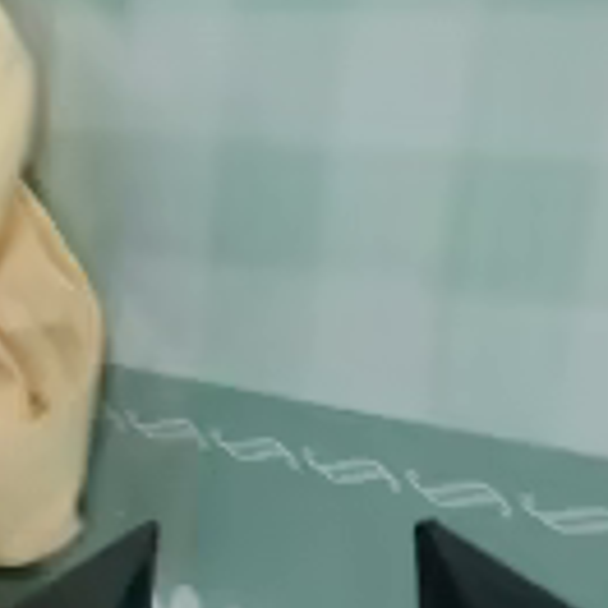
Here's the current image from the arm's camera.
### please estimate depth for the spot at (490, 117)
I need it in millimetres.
283 millimeters

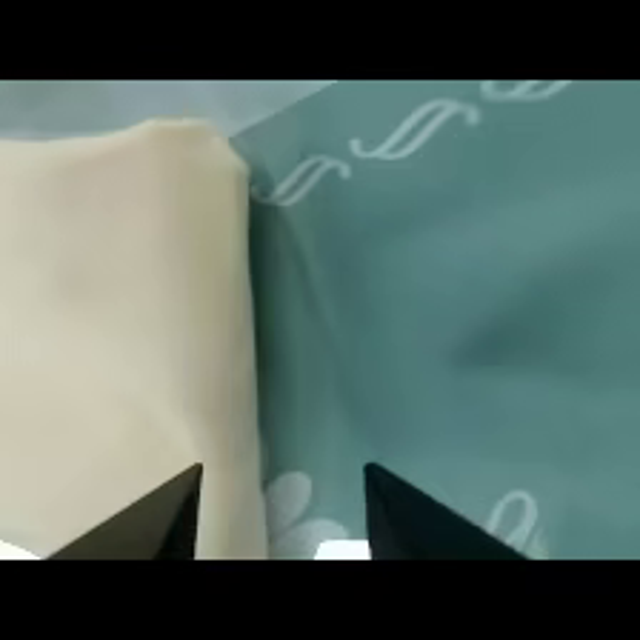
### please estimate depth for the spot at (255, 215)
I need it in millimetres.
195 millimeters

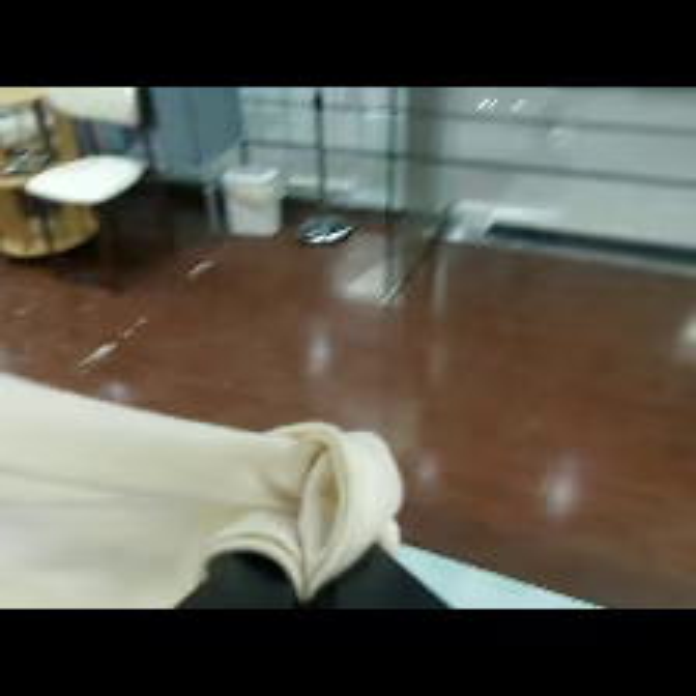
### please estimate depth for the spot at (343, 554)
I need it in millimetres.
154 millimeters

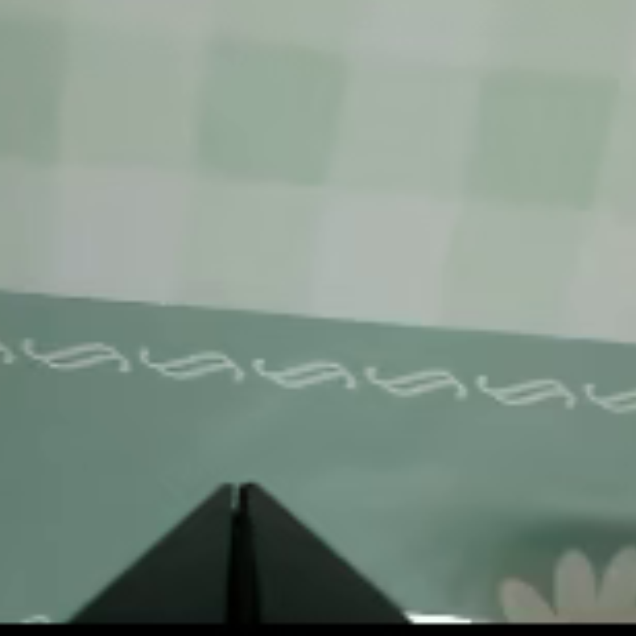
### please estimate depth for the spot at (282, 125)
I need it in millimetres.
282 millimeters

